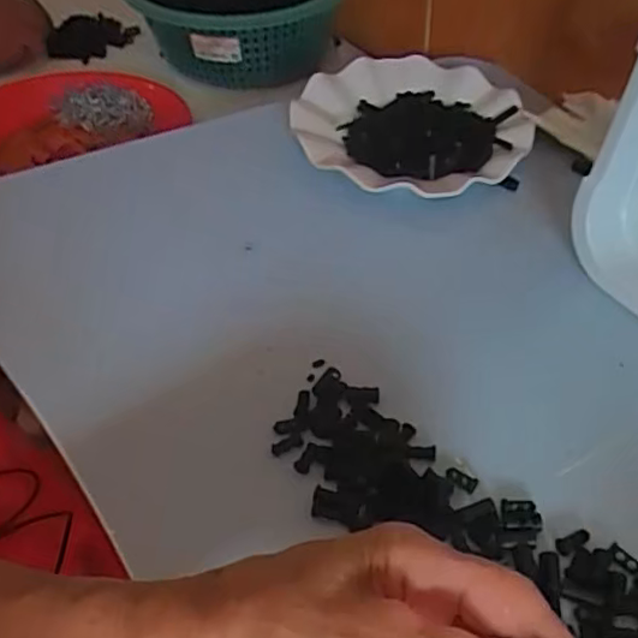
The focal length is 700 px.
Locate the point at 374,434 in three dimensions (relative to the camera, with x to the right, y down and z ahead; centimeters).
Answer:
(2.9, 6.1, 36.1)

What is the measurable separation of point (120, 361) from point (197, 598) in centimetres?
42.0

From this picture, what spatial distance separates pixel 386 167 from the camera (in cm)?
52.0

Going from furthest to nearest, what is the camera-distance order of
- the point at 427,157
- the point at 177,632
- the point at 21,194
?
the point at 21,194
the point at 427,157
the point at 177,632

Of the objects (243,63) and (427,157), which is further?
(243,63)

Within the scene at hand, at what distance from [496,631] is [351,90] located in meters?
0.46

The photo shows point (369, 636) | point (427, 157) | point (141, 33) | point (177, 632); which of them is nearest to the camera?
point (369, 636)

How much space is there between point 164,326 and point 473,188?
291 mm

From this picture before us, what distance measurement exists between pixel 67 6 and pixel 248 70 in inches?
17.54

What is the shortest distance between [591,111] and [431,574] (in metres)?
0.46

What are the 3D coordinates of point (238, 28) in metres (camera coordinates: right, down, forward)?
(-0.077, -0.284, 0.705)

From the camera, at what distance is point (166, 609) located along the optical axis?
22.8cm

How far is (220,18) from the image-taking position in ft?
2.32

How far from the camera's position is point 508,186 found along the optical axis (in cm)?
50.6

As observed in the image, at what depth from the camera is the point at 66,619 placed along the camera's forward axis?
24.7 cm

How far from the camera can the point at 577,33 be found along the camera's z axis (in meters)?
0.90

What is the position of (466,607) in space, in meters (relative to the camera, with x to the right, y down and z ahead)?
(0.049, 0.095, 0.222)

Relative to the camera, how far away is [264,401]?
61.7 cm

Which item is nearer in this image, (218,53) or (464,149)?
(464,149)

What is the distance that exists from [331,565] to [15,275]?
472 millimetres

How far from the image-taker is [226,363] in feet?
2.03

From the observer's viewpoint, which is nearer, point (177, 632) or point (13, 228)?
point (177, 632)

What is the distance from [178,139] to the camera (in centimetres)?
55.3
